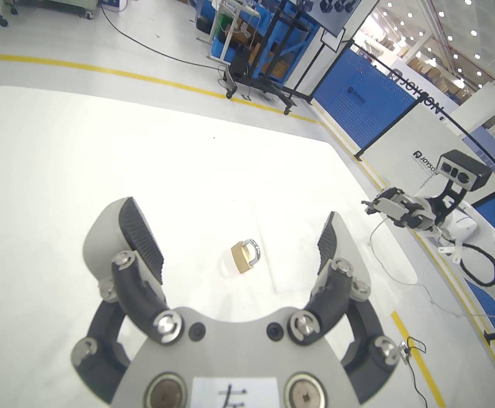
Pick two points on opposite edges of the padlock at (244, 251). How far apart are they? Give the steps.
Real size ≈ 4.4 cm
Opposite edges: (239, 241), (253, 267)
Size in the image = √((253 - 239)² + (267 - 241)²) = 30 px
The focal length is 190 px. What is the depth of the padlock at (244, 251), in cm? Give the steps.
Depth = focal length · real size / size in the image = 190 · 4.4 / 30 = 27.9 cm
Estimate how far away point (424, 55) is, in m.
2.819
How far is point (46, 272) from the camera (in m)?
0.192
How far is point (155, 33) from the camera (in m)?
2.186
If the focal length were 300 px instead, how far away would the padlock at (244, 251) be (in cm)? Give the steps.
Depth = focal length · real size / size in the image = 300 · 4.4 / 30 = 44.0 cm
